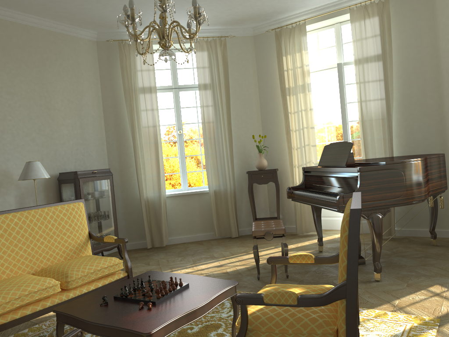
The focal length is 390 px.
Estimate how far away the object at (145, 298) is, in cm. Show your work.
Edges: (114, 299), (188, 286)
Actual size ≈ 51.5 cm
Size in pixels = √((188 - 114)² + (299 - 286)²) = 75 px
Distance = focal length × actual size / size in pixels = 390 × 51.5 / 75 = 267.8 cm
